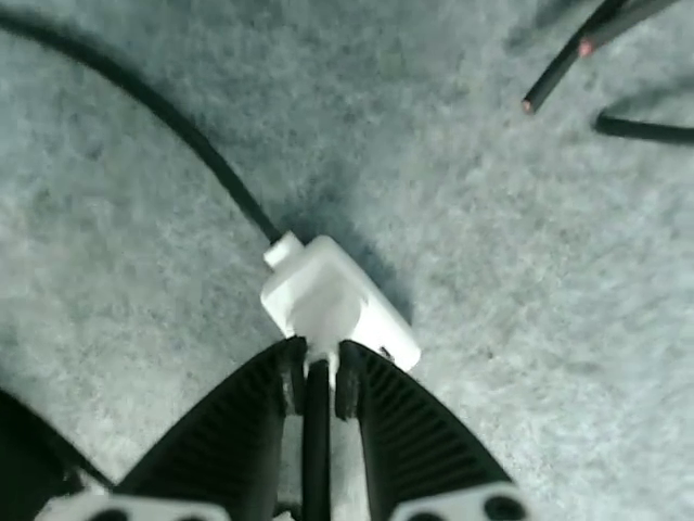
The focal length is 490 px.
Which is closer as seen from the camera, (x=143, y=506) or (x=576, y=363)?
(x=143, y=506)

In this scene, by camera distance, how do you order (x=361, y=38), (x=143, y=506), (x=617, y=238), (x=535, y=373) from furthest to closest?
(x=535, y=373), (x=617, y=238), (x=361, y=38), (x=143, y=506)

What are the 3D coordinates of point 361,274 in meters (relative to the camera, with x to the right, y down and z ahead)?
(0.000, 0.004, 0.140)

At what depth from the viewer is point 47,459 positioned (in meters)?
0.17

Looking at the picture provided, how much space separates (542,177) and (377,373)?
0.07 m

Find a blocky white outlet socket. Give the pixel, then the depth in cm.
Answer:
[337, 305], 13.2 cm

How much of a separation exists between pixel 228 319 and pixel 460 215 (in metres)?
0.08

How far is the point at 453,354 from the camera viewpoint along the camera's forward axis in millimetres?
157

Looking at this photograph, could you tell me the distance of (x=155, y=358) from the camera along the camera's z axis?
15.8cm

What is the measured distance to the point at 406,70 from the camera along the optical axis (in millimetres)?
121

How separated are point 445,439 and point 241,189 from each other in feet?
0.27

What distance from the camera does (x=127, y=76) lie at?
12.2 cm

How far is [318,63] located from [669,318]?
0.13 meters

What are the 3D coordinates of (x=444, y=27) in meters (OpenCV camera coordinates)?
(0.020, -0.056, 0.117)

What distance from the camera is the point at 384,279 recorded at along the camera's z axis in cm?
14.6

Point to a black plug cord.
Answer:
[316, 419]

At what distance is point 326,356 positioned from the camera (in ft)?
0.39

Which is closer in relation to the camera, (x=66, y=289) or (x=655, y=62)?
(x=655, y=62)

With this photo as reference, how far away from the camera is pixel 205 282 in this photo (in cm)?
14.6
